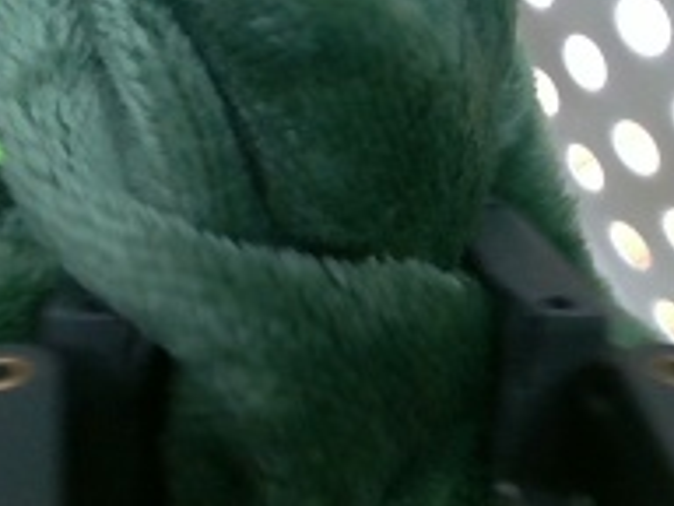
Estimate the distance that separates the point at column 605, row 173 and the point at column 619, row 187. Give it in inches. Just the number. 0.1
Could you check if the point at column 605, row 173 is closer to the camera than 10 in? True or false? true
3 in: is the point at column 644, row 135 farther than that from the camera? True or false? true
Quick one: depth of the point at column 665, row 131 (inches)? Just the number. 4.2
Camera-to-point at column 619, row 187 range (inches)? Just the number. 4.8
